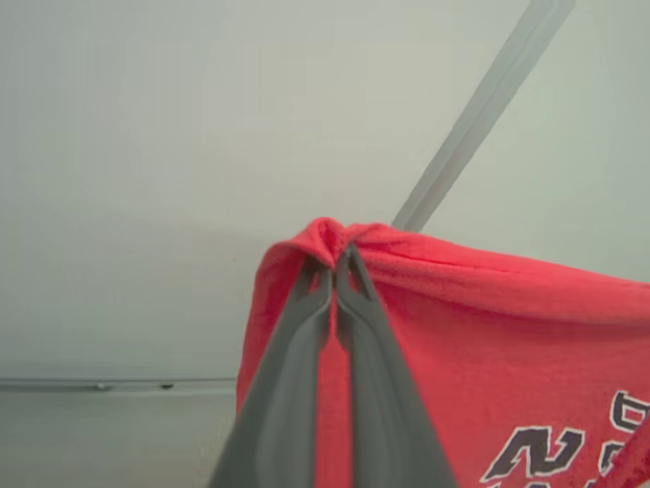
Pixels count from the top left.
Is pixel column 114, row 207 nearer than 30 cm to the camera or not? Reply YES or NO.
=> NO
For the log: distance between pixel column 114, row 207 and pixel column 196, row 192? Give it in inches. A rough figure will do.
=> Best guess: 4 in.
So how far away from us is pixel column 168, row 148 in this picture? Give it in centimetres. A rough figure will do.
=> The depth is 33 cm.
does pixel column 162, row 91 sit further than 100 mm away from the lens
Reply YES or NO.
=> YES
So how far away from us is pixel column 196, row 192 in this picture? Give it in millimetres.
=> It's roughly 377 mm from the lens.
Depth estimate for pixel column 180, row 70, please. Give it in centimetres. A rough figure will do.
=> Maybe 29 cm.
